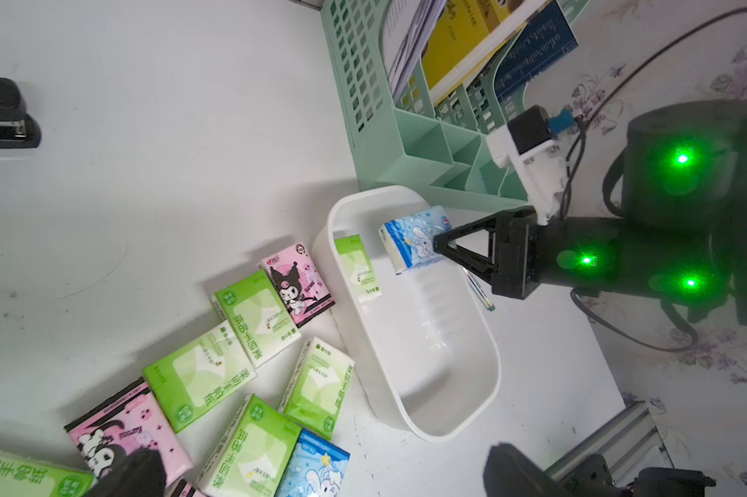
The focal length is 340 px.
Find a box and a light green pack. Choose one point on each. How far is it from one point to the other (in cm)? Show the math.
Box: at (205, 370), depth ≈ 27.6 cm
Light green pack: at (242, 472), depth ≈ 26.5 cm
Gap across the image ≈ 7.8 cm
Depth gap = 27.6 - 26.5 = 1.1 cm
Total distance = sqrt(gap across the image^2 + depth gap^2) = sqrt(7.8^2 + 1.1^2) = 7.9 cm
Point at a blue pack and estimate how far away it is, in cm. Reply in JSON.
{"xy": [310, 483], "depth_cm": 28.6}
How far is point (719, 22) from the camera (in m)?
0.538
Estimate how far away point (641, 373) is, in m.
0.647
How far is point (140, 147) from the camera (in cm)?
34.0
